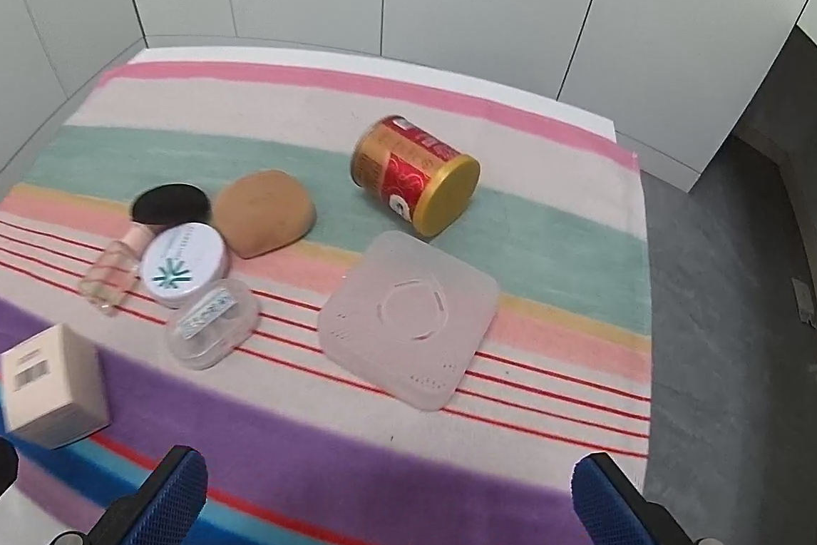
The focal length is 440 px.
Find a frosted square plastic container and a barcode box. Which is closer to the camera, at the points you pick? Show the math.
Frosted square plastic container: at (406, 319), depth: about 22.8 cm
Barcode box: at (54, 403), depth: about 17.6 cm
Compare the depths: 17.6 < 22.8
Closer: barcode box
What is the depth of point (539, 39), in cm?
81.1
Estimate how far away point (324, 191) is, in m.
0.29
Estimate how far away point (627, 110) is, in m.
0.87
